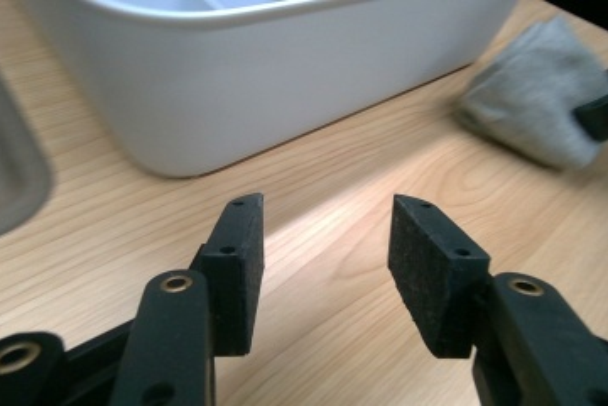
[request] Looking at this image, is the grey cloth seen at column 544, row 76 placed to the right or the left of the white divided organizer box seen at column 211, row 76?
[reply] right
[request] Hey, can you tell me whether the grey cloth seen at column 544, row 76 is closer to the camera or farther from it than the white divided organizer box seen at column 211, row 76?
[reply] farther
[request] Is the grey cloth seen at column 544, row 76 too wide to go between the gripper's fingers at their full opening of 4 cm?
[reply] Yes
